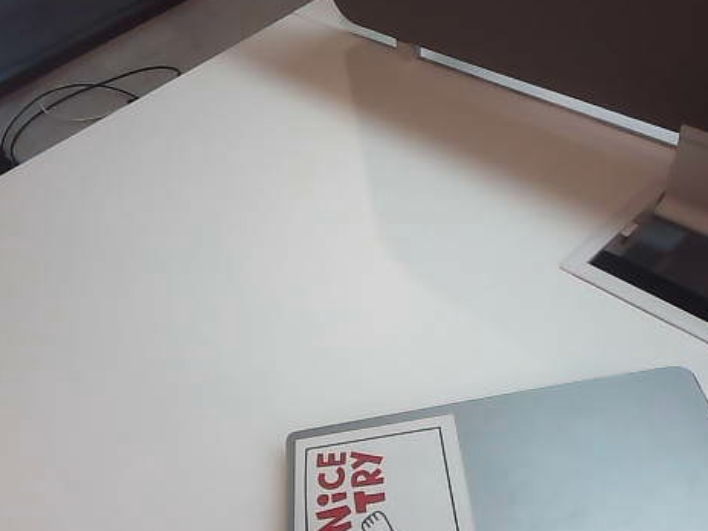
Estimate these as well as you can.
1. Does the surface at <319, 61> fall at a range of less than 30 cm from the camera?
Nope
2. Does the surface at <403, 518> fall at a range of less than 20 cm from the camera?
Nope
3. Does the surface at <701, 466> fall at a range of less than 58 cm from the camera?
Yep
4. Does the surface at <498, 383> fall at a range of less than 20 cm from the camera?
Nope
